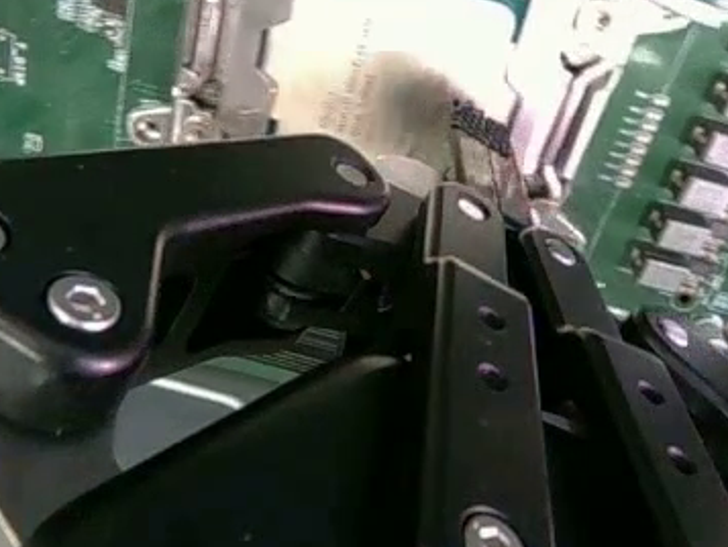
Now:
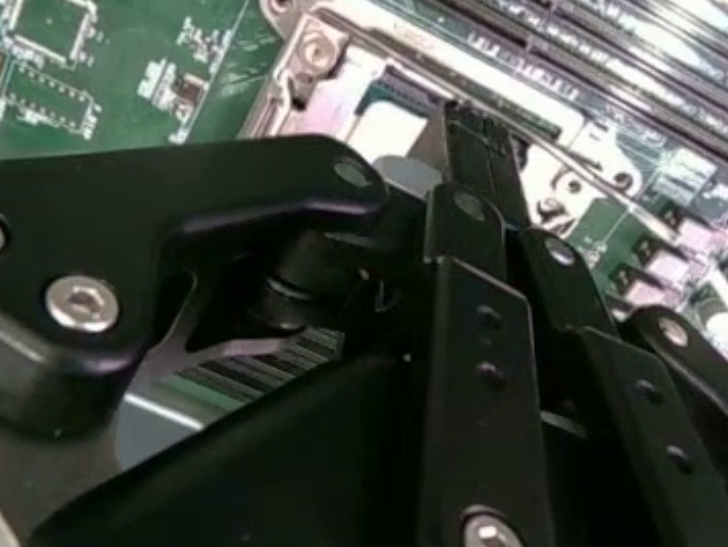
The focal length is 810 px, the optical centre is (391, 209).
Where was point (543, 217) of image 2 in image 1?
[571, 78]
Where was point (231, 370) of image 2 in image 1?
hidden
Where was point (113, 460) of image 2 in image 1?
on the gripper
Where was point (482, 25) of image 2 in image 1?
out of view
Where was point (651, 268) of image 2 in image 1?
out of view
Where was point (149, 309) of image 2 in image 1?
on the gripper
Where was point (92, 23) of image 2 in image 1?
out of view
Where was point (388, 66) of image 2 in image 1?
out of view
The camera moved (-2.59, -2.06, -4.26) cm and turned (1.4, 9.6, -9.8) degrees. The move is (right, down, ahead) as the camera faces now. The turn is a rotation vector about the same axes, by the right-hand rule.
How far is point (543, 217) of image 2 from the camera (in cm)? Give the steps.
Same point in image 1: (571, 78)
Lens distortion: small
With the camera's turn undone = (571, 78) rotated by (-1.4, -9.6, 9.8) degrees = (450, 121)
Disparity in y = 121 - 217 = -96 px
Pixels from centre = 121 - 209 = -88 px
Depth = (focal length * move down - pixels from centre * move ahead) / disparity = (810 * (-2.06) - (-88) * (-4.26)) / (-96) = (-1668.6 - 374.88) / (-96) = -2043.48 / (-96) = 21.3 cm
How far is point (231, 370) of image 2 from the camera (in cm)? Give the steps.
Same point in image 1: hidden, so can't triangulate
Depth by eye: about 23.1 cm
